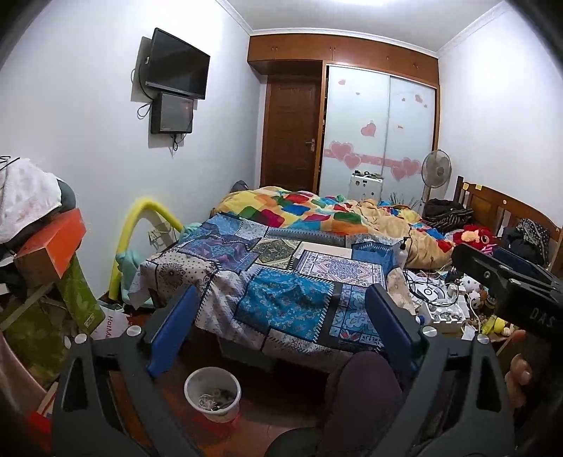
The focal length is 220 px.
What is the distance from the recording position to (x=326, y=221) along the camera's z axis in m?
1.031

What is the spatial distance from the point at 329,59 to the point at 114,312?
3088 millimetres

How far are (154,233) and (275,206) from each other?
90.8cm

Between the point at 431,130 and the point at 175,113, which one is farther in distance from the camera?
the point at 431,130

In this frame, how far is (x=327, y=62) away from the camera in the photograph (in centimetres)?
203.9

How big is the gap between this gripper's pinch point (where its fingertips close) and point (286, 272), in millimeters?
588

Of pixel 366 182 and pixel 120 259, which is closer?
pixel 120 259

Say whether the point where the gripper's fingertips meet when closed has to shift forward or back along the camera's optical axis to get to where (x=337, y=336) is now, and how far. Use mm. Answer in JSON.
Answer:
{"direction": "forward", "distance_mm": 421}

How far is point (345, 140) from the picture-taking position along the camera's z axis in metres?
2.378

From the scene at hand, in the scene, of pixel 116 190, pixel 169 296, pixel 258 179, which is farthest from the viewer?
pixel 258 179

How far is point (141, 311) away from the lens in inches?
38.16

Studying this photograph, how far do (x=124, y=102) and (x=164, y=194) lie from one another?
768 millimetres

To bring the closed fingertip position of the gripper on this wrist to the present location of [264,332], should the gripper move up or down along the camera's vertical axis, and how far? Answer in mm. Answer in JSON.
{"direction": "down", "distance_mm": 274}

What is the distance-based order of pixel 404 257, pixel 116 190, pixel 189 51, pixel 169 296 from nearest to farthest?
pixel 169 296, pixel 404 257, pixel 116 190, pixel 189 51

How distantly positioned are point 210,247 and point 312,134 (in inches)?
108.36

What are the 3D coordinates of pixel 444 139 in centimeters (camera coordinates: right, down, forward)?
(195.5, -104.9, 189.1)

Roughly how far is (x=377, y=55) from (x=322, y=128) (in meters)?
1.290

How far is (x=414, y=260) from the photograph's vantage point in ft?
2.908

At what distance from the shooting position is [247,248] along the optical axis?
86.1 cm

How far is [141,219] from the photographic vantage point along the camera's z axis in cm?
122.5

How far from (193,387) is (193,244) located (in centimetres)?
53.2

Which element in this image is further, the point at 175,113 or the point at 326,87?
the point at 326,87

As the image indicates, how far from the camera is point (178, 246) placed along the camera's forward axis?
2.425ft

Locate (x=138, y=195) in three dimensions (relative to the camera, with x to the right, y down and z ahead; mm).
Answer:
(-928, -202, 1163)

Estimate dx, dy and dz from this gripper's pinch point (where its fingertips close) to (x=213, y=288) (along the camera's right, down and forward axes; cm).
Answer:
(-20.3, 14.9, 47.6)

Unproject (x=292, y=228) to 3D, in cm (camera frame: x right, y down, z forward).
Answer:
(5.3, 0.8, 107.6)

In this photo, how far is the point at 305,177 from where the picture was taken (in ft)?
10.679
